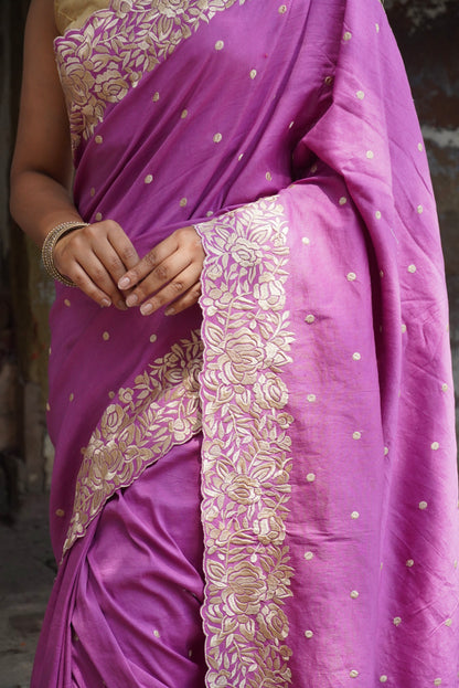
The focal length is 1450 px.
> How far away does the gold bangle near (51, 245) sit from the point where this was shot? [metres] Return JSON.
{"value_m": 1.49}
